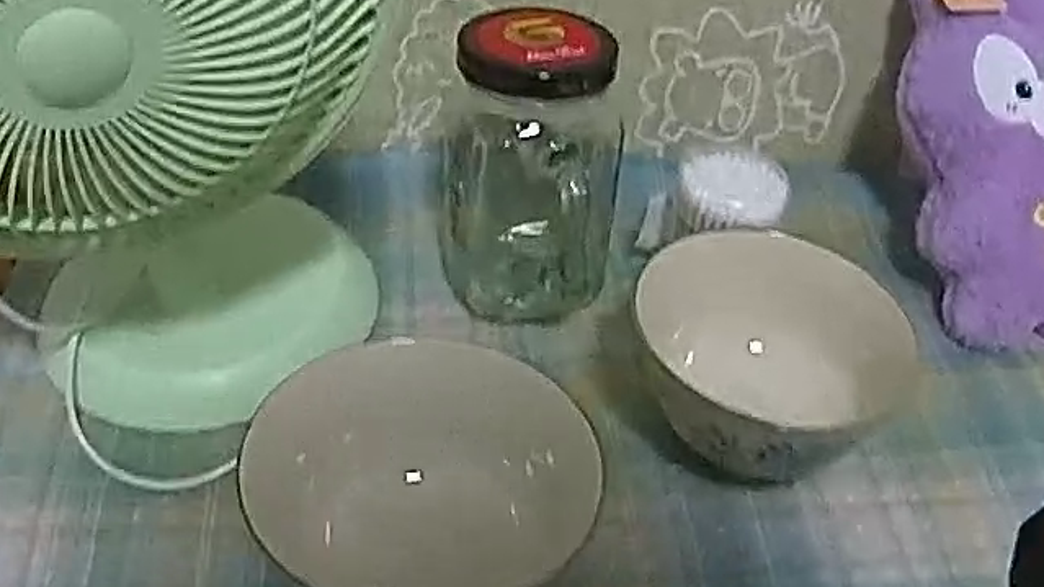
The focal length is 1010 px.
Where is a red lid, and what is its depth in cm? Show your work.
Position in the image: (538, 48)
Edge pixels: (456, 53), (616, 53)
Size in the image = 616 − 456 = 160 px
Physical size ≈ 6.9 cm
Depth = focal length × physical size / size in the image = 1010 × 6.9 / 160 = 43.6 cm
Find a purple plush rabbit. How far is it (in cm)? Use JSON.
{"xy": [1018, 157], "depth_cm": 44.5}
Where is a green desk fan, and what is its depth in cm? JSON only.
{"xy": [87, 26], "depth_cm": 26.3}
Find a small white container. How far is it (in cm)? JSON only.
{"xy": [732, 190], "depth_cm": 45.7}
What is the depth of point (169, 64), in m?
0.28
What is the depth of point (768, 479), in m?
0.42
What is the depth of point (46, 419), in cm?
45.0
